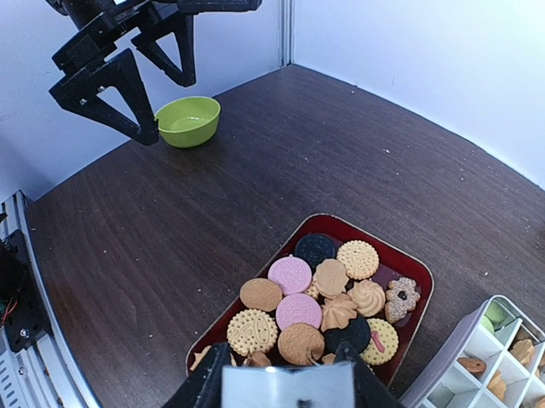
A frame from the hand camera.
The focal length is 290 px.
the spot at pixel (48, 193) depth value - 0.393m
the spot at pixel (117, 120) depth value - 0.181m
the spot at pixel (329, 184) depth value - 0.402m
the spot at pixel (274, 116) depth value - 0.521m
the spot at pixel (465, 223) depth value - 0.352m
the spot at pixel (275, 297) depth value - 0.267m
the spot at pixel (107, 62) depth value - 0.135m
